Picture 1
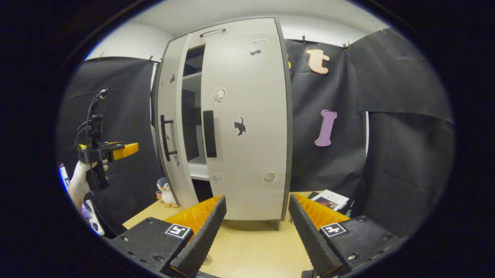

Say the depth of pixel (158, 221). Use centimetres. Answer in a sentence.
Pixel (158, 221) sits 6.5 centimeters from the camera.

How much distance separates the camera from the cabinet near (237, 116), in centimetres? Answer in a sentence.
The depth of the cabinet near (237, 116) is 36.1 centimeters.

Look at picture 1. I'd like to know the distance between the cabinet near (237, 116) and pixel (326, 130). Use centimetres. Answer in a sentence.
The segment joining the cabinet near (237, 116) and pixel (326, 130) has a length of 75.4 centimeters.

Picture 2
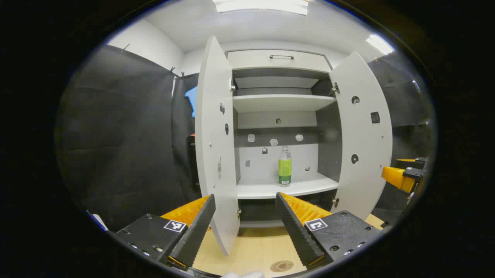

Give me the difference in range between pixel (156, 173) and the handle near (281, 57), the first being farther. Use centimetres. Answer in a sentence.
In this image, pixel (156, 173) is behind the handle near (281, 57) by roughly 30.0 centimeters.

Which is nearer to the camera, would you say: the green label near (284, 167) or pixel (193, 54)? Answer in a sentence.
In the comparison between the green label near (284, 167) and pixel (193, 54), the closer to the camera is the green label near (284, 167).

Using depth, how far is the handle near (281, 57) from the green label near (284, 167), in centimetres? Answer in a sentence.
The 3D distance between the handle near (281, 57) and the green label near (284, 167) comes to 57.2 centimeters.

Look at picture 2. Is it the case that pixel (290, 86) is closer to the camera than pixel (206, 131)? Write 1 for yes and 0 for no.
0

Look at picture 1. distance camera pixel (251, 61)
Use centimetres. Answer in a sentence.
The camera is separated from pixel (251, 61) by 33.6 centimeters.

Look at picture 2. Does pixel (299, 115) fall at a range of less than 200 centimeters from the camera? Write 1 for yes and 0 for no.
1

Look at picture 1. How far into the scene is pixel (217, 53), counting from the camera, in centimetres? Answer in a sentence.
By my estimate, pixel (217, 53) is 33.8 centimeters from the camera.

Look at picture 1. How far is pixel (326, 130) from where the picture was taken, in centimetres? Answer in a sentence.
The estimated depth of pixel (326, 130) from the camera is 83.4 centimeters.

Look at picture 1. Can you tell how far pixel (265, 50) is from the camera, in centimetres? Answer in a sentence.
Along the camera's viewing axis, pixel (265, 50) is 32.8 centimeters out.

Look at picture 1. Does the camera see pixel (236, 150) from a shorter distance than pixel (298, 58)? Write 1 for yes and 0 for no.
1

